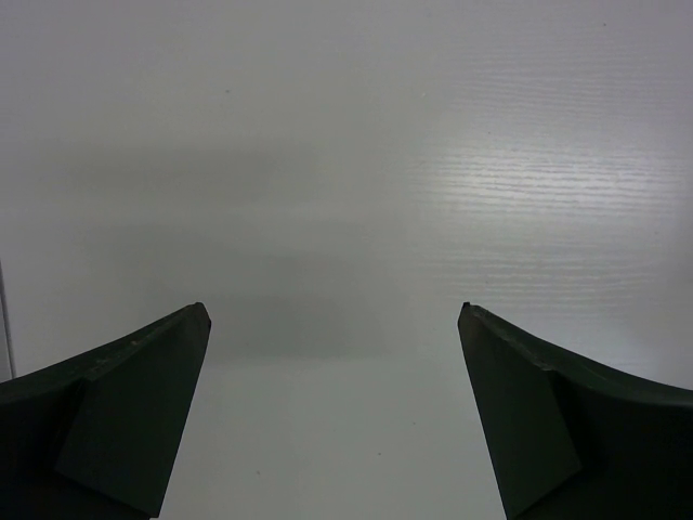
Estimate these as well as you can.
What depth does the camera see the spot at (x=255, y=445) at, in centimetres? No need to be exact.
Roughly 29 centimetres from the viewpoint.
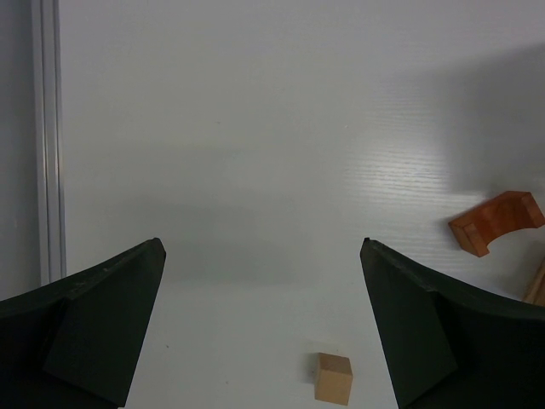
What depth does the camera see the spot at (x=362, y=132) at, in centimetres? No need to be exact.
Roughly 30 centimetres from the viewpoint.
